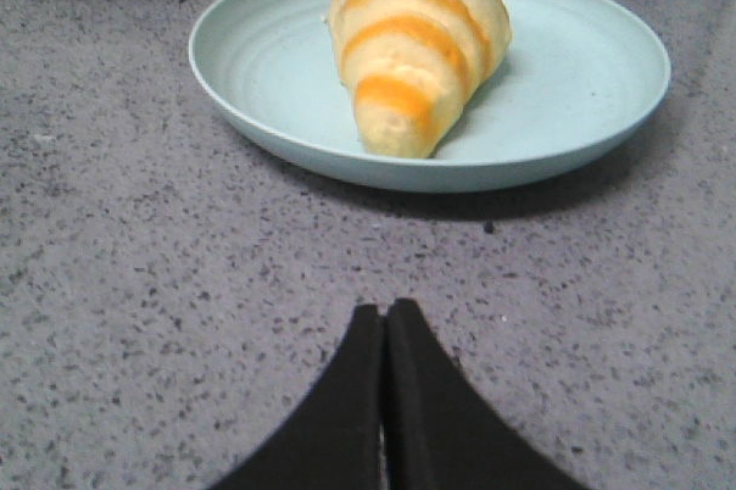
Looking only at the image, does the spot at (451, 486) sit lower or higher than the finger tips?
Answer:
In the image, the spot at (451, 486) appears lower than the finger tips.
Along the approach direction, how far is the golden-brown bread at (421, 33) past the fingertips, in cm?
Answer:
Looking down the gripper's axis, the fingertips are behind the golden-brown bread at (421, 33) by 14.0 centimeters.
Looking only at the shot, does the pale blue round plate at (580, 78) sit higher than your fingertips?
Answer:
Yes.
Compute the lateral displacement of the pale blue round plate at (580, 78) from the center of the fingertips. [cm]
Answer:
The TCP must translate sideways to align with the pale blue round plate at (580, 78), by 9.1 centimeters to the right.
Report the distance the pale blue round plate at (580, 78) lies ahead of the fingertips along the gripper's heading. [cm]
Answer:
To be level with the pale blue round plate at (580, 78), the gripper must still advance 18.1 centimeters.
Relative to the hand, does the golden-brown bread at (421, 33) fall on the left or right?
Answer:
Aligning the TCP with the golden-brown bread at (421, 33) requires a shift to the right.
